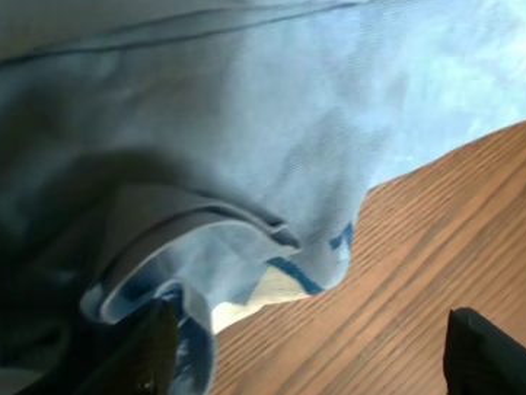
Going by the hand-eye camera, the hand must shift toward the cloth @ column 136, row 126 up.
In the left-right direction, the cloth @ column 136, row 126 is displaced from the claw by 4.9 centimeters left.
